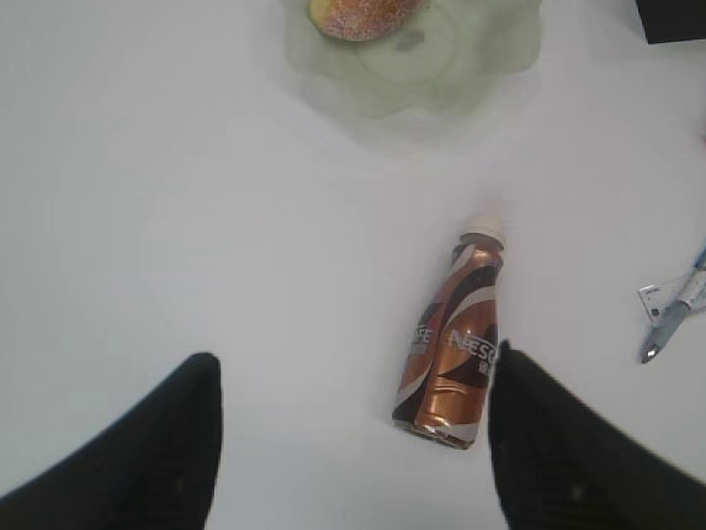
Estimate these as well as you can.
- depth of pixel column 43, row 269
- ~47.9 cm
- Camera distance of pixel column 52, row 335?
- ~46.6 cm
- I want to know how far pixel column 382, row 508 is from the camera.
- ~43.4 cm
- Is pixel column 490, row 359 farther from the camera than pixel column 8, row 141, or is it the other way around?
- pixel column 8, row 141
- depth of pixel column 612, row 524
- ~7.3 cm
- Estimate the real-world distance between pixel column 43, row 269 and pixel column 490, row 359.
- ~34.8 cm
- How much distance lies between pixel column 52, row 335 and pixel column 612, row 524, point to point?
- ~47.2 cm
